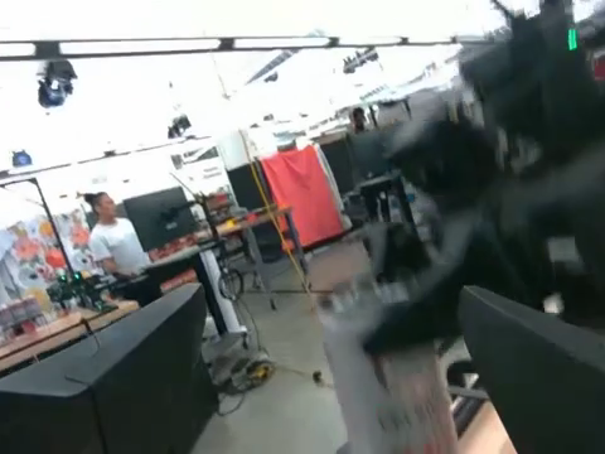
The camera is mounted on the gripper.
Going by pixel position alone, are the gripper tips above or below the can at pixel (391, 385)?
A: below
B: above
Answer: B
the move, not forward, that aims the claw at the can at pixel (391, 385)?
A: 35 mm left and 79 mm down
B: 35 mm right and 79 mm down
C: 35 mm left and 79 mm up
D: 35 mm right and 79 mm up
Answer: B
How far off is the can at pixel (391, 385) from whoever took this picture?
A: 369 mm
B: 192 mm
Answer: B
